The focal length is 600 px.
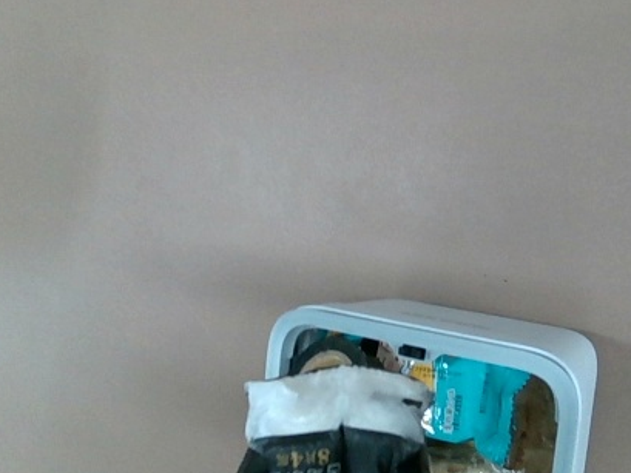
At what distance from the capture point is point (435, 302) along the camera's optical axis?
38.2 centimetres

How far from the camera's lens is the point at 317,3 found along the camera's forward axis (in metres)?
0.435

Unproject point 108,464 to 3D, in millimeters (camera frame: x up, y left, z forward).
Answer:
(-196, 176, 530)

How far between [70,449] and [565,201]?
474mm

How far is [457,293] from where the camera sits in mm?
375

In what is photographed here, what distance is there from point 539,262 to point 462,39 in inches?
5.97

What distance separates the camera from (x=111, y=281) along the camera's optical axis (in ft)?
1.756

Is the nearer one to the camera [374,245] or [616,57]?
[616,57]

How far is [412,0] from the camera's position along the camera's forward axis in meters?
0.396

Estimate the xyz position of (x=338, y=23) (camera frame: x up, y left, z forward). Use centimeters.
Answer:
(15.1, -1.7, 42.5)

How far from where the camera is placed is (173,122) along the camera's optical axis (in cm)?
50.4

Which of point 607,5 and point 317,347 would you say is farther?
point 607,5

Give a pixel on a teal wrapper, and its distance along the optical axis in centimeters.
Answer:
(475,407), 26.1 centimeters

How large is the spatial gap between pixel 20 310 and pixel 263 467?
0.534 metres

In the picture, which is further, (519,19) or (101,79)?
(101,79)

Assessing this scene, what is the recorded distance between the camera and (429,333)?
257mm

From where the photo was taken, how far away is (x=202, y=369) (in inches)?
18.91

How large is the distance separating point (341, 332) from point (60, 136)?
0.405m
